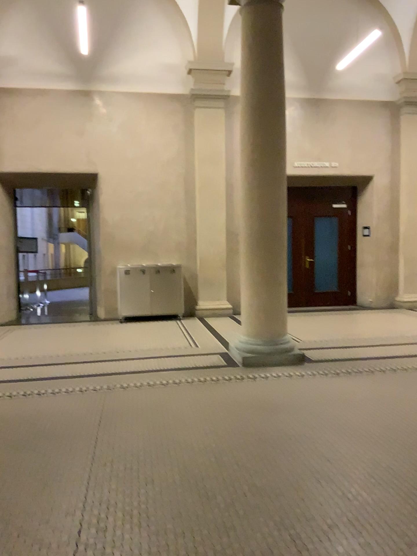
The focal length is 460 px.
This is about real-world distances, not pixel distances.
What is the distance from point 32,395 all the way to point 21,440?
3.51ft

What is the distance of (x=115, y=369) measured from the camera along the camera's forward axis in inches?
196

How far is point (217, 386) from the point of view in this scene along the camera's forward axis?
4367 mm

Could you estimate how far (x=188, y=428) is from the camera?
3346 mm

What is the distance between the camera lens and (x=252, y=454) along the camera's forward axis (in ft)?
9.53

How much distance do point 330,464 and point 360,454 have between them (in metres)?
0.28

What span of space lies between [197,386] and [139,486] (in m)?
1.87

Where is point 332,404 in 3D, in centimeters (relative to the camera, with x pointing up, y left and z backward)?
(-109, -103, -383)

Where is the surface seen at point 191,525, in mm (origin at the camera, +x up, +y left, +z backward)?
(-1193, 77, -2176)

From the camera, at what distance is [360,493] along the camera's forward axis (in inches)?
96.3

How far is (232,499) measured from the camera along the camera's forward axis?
2395mm

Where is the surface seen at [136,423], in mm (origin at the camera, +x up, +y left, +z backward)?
(-1128, 526, -3443)

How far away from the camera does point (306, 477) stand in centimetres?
260

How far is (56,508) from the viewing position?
2.33 m

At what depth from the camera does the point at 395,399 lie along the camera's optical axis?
12.9ft
